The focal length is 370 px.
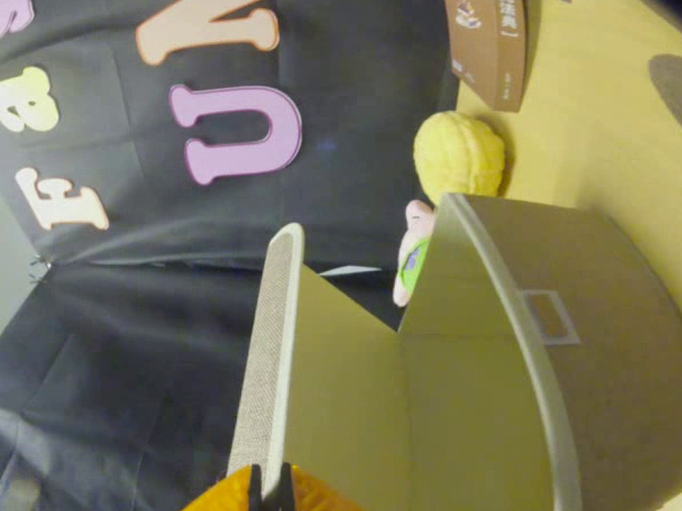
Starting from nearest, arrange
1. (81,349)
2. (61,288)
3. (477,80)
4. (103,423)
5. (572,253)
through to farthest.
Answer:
(572,253) < (477,80) < (103,423) < (81,349) < (61,288)

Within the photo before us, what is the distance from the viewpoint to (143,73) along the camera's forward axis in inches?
28.69

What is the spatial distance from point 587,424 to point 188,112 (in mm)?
987

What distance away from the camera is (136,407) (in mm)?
782

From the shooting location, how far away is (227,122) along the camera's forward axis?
0.859 m

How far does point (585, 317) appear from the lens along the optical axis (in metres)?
0.172

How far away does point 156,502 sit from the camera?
1.926 ft

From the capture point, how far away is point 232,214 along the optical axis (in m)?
1.076

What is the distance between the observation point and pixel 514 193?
0.477 m

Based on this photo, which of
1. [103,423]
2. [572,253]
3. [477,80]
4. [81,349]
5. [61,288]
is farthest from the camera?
[61,288]

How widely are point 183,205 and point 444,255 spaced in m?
0.933

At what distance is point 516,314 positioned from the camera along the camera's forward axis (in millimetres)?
168

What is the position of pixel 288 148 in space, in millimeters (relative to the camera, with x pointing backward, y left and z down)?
(-918, 120, -317)

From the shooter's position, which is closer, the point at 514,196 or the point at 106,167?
the point at 514,196

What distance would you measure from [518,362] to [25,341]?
1.394m

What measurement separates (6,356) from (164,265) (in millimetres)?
703

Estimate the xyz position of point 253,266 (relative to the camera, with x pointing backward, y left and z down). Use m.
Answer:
(-1.183, 0.279, 0.039)

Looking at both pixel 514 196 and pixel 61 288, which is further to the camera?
pixel 61 288

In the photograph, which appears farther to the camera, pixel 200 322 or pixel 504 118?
pixel 200 322

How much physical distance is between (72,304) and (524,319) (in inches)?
53.20

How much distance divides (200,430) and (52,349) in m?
0.630

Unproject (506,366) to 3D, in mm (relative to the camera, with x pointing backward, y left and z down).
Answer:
(-361, -183, 125)

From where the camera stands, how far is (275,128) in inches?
34.57
